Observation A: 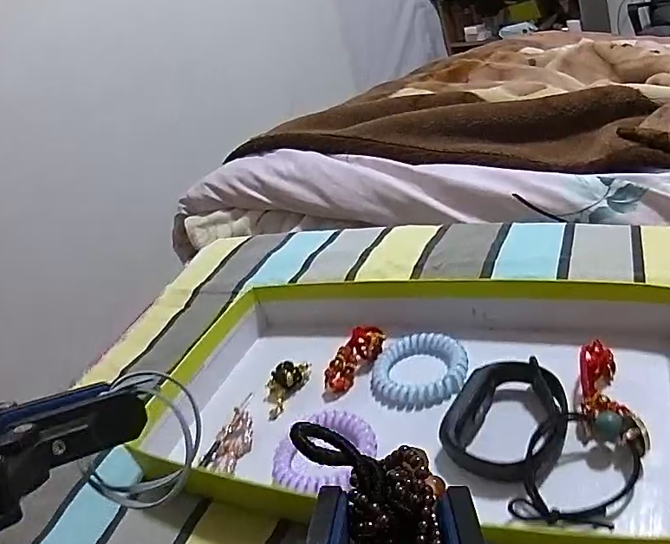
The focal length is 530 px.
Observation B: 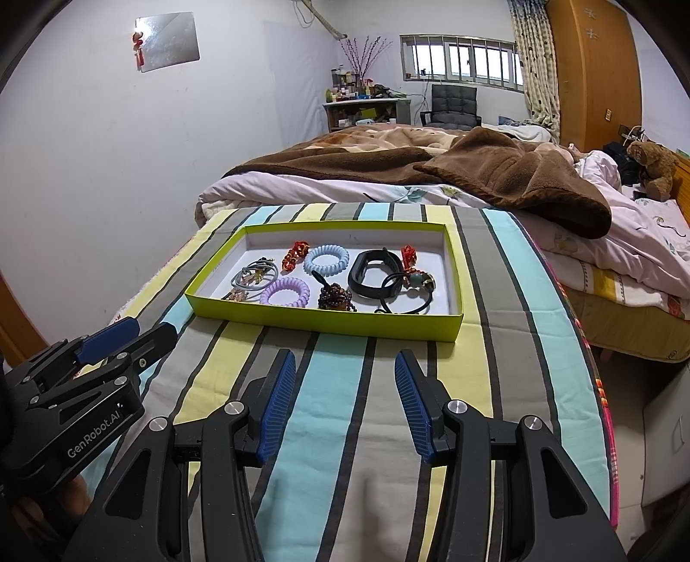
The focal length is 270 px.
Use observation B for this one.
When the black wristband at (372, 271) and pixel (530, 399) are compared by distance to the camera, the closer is pixel (530, 399).
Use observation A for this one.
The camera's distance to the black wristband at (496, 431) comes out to 235 mm.
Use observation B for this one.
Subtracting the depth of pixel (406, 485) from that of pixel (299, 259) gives 199 mm.
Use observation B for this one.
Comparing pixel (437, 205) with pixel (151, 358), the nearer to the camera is pixel (151, 358).
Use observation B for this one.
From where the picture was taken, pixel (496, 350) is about 195 mm away.
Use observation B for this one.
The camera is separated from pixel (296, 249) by 318 mm.
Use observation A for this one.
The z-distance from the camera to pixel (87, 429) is 160 mm.
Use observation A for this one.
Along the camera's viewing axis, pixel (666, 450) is 193 mm out.
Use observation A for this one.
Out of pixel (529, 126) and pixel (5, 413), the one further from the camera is pixel (529, 126).
